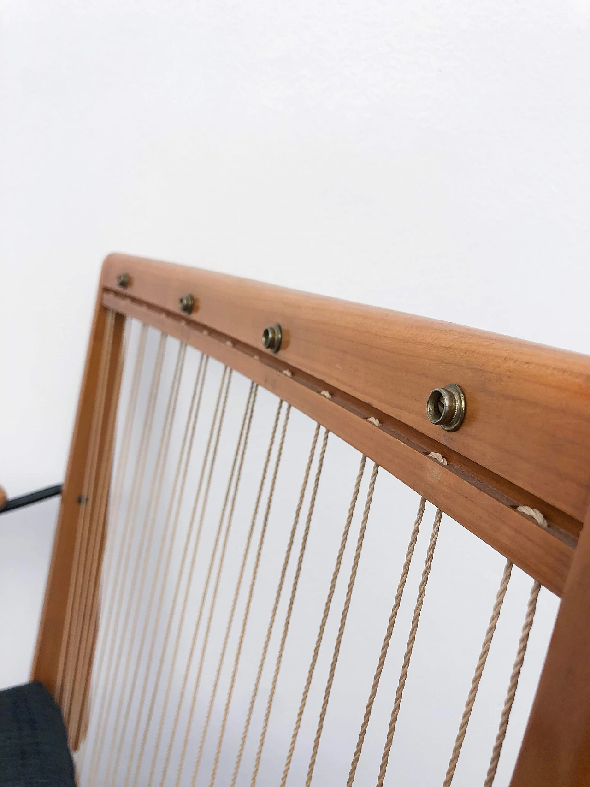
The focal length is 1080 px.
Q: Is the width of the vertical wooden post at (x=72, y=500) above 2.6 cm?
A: Yes.
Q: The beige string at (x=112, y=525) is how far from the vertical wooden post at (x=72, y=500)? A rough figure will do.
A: Around 6 cm.
